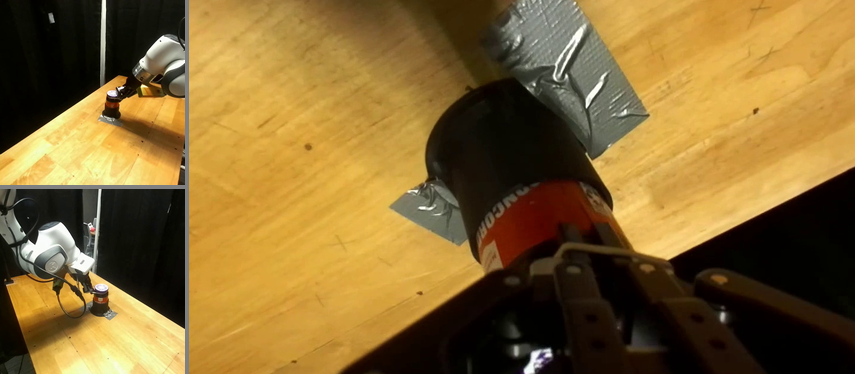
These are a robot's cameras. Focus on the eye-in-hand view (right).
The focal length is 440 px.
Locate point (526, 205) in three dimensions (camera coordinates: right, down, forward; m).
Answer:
(0.002, 0.009, 0.191)

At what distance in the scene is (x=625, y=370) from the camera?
7.9 centimetres

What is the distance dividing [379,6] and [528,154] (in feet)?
0.313

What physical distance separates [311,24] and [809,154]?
39.1 centimetres

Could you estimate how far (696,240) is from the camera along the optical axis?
0.433m

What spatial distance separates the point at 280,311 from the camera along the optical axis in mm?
327

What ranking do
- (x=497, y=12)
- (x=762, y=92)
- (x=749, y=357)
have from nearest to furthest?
1. (x=749, y=357)
2. (x=497, y=12)
3. (x=762, y=92)

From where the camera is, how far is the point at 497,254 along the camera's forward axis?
18.7 centimetres

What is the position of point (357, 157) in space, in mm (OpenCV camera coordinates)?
(-95, -17, 248)

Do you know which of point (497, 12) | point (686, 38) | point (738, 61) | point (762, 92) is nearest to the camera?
point (497, 12)

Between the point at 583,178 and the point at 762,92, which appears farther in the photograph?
the point at 762,92

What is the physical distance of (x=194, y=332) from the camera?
1.030ft

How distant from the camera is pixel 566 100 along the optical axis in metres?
0.258

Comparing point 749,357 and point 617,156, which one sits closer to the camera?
point 749,357

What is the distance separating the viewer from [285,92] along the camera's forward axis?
0.208m

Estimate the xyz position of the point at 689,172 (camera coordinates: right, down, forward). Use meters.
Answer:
(0.133, -0.012, 0.352)

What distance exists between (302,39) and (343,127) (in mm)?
52

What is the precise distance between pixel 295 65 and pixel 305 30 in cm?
1.9

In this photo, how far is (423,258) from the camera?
0.333 metres

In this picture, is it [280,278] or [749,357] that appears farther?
[280,278]

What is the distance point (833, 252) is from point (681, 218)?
1.634 ft

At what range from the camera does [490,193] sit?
0.205m

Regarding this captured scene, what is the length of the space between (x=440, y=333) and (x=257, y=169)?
0.191m
